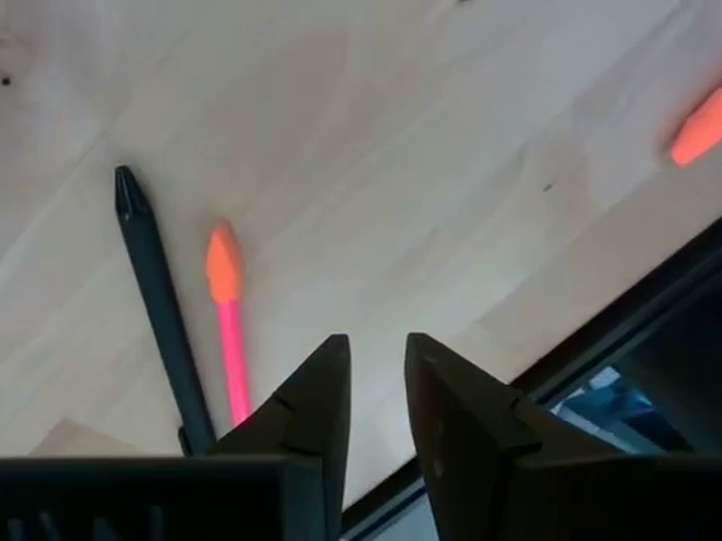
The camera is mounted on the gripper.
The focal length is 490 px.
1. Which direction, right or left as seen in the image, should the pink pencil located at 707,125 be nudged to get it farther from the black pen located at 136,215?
Right.
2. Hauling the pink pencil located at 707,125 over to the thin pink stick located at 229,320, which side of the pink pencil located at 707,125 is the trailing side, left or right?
Right.
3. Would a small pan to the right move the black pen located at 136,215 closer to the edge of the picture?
Yes.
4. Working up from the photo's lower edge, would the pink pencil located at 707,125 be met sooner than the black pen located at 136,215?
No.
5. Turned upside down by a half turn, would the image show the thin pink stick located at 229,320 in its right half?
Yes.
